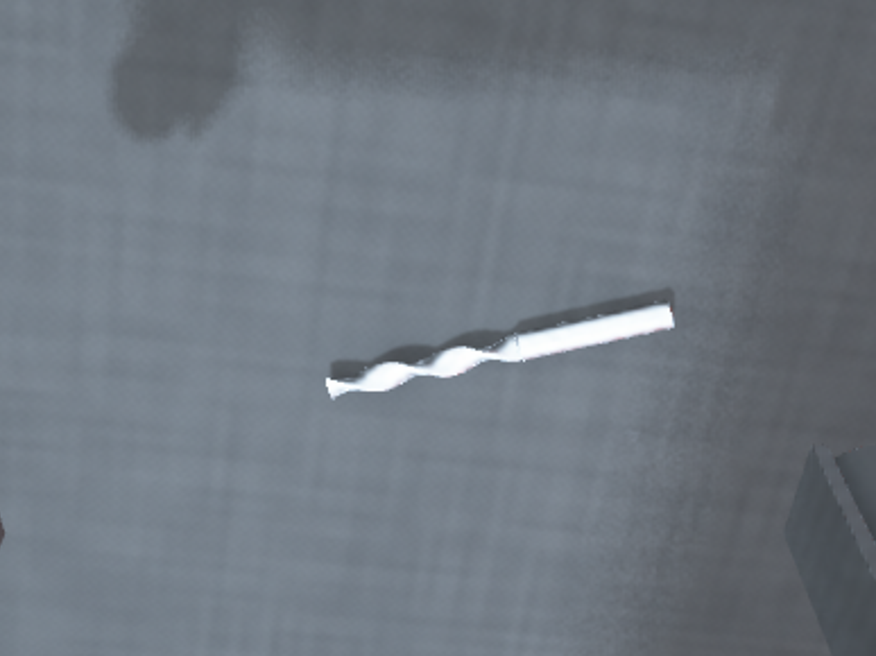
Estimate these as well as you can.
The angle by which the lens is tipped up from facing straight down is 23°.
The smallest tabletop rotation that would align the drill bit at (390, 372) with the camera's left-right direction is 12°.
